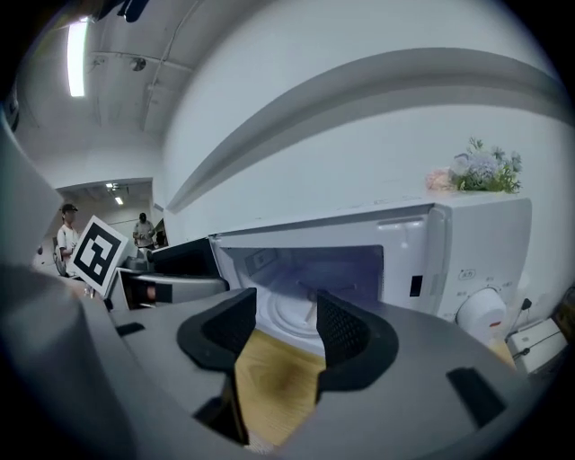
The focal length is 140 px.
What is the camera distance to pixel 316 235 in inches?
5.44

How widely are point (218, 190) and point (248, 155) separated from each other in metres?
0.451

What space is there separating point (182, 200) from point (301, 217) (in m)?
2.245

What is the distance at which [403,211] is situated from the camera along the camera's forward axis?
0.089 metres

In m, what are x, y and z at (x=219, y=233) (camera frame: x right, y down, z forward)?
(-0.131, 0.012, 0.248)

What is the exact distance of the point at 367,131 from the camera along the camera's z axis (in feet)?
1.397

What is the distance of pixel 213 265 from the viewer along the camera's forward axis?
262 mm

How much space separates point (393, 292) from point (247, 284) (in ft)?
1.068

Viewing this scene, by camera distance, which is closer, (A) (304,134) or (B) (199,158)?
(A) (304,134)

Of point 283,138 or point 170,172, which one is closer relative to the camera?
point 283,138

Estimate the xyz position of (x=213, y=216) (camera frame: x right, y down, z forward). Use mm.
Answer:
(-706, -104, 1205)

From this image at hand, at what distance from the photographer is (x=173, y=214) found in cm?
215.4

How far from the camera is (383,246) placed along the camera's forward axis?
0.104 metres

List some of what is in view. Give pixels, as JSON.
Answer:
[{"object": "round glass turntable plate", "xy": [296, 317]}]

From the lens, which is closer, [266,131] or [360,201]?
[360,201]

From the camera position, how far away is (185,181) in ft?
3.795

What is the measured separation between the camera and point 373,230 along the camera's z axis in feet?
0.349

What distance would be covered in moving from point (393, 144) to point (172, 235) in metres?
3.251
